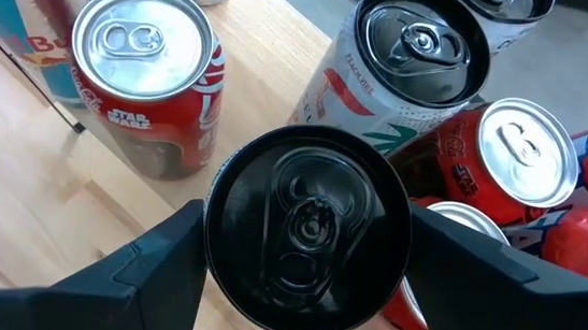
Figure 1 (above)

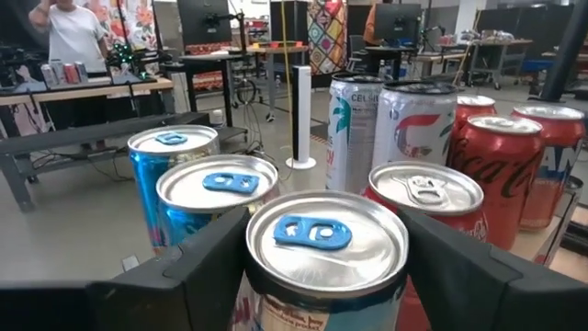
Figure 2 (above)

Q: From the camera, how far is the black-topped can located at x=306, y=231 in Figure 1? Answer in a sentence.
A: The depth is 3.7 inches.
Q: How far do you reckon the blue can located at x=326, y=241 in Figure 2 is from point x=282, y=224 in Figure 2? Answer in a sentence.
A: I get 0.6 inches.
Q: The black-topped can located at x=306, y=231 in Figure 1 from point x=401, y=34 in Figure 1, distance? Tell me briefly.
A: 3.3 inches
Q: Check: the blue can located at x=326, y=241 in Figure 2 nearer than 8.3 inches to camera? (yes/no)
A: Yes
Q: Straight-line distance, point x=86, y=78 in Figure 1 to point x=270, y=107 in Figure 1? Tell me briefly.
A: Best guess: 6.4 inches.
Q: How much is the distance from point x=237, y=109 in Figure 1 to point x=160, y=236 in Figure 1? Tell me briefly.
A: Around 8.0 inches, point to point.
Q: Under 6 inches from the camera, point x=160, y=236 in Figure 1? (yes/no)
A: Yes
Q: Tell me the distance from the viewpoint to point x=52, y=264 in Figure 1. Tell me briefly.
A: Roughly 13.2 inches from the viewpoint.
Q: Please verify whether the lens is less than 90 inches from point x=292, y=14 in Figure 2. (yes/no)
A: No
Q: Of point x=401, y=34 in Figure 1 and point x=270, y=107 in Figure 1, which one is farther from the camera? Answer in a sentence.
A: Point x=270, y=107 in Figure 1 is the farther one.
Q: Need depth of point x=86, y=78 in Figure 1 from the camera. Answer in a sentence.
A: The camera is 5.1 inches from point x=86, y=78 in Figure 1.
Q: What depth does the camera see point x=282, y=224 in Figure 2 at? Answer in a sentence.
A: The depth is 3.7 inches.
